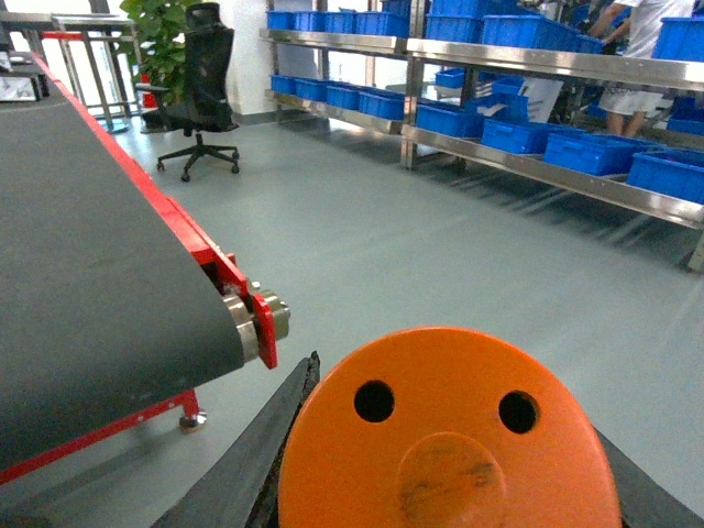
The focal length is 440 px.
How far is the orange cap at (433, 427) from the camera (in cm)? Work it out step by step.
Real size ≈ 4.5 cm
Edges: (293, 427), (592, 427)
Size in the image = 592 - 293 = 299 px
Distance from the camera = focal length × real size / size in the image = 440 × 4.5 / 299 = 6.6 cm
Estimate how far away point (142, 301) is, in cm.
49.8
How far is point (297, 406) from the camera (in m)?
0.075
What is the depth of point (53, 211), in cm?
71.0
